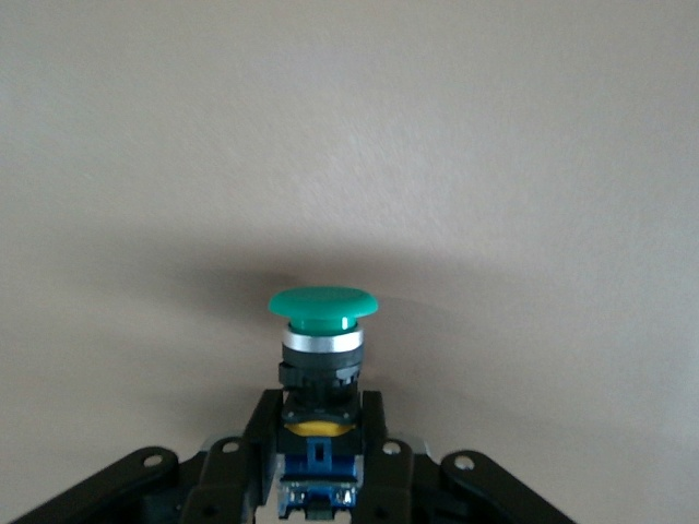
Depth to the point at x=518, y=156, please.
181 mm.
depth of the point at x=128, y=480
102 mm.
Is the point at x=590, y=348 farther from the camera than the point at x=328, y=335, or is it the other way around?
The point at x=590, y=348.
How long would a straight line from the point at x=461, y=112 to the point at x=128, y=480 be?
173 mm.
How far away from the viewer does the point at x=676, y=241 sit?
184 mm.
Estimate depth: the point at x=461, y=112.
179 mm.
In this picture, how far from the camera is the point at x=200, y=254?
186 mm.
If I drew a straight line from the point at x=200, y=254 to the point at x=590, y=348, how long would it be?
179 mm.
